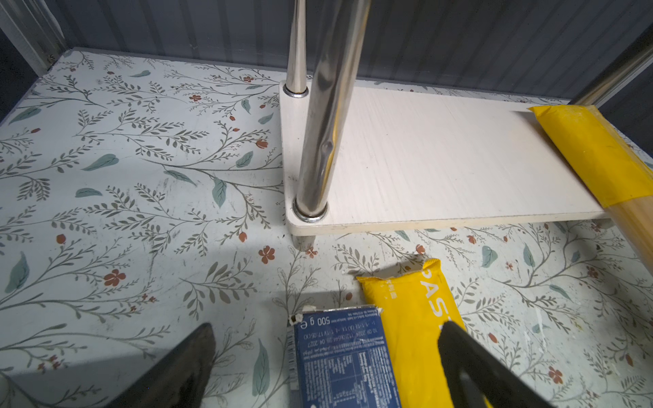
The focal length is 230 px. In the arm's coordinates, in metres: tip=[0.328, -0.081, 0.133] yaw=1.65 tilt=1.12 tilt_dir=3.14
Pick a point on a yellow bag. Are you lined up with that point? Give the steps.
Yellow bag: at (413, 298)
Spot straight below the gripper: (306, 356)
Offset right in the picture ≈ 0.095 m
Offset up in the picture ≈ 0.043 m
Picture right, in the arm's axes = (cos(yaw), sin(yaw)) = (cos(1.65), sin(1.65)) = (-0.079, 0.997)
Picture up, in the arm's axes = (-sin(yaw), cos(yaw)) = (-0.997, -0.079)
Move = offset right · picture right + offset up · picture up = 0.095 · (-0.079, 0.997) + 0.043 · (-0.997, -0.079) = (-0.050, 0.091) m
Goal = tip + move = (0.328, -0.081) + (-0.050, 0.091) = (0.278, 0.010) m
Distance to move = √((-0.050)² + 0.091²) = 0.104 m
Lined up (within 0.02 m)? 0.104 ≥ 0.02, so no
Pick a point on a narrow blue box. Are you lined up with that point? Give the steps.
Narrow blue box: at (338, 356)
Spot straight below the gripper: (306, 356)
Offset right in the picture ≈ 0.024 m
Offset up in the picture ≈ 0.000 m
Picture right, in the arm's axes = (cos(yaw), sin(yaw)) = (cos(1.65), sin(1.65)) = (-0.079, 0.997)
Picture up, in the arm's axes = (-sin(yaw), cos(yaw)) = (-0.997, -0.079)
Move = offset right · picture right + offset up · picture up = 0.024 · (-0.079, 0.997) + 0.000 · (-0.997, -0.079) = (-0.002, 0.024) m
Goal = tip + move = (0.328, -0.081) + (-0.002, 0.024) = (0.326, -0.057) m
Distance to move = √((-0.002)² + 0.024²) = 0.024 m
Lined up (within 0.02 m)? 0.024 ≥ 0.02, so no
